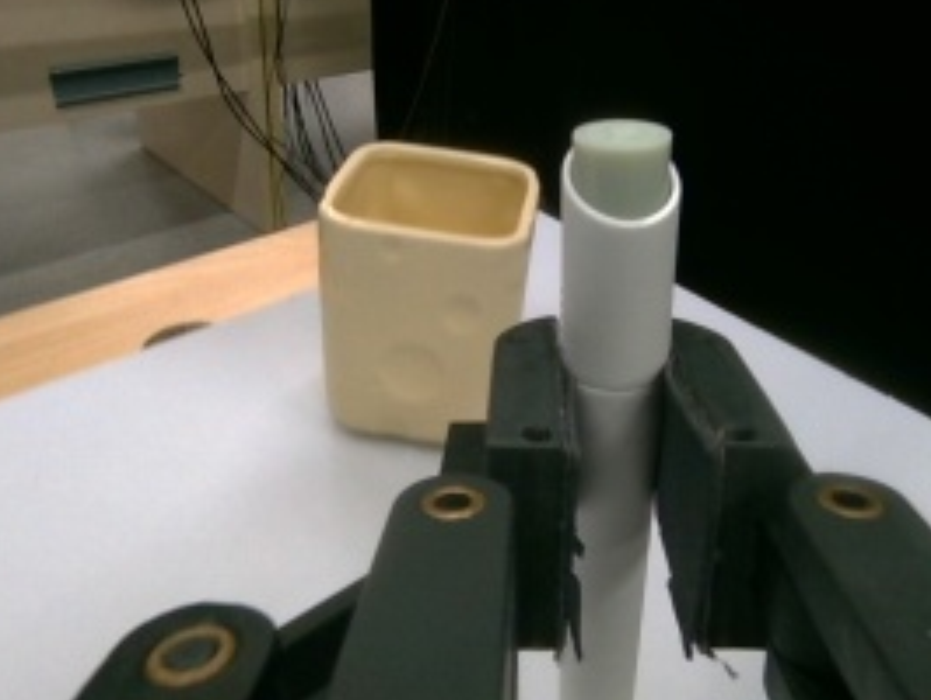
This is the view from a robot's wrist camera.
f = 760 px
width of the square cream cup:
0.078 m.
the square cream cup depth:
0.288 m.
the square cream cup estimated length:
0.130 m.
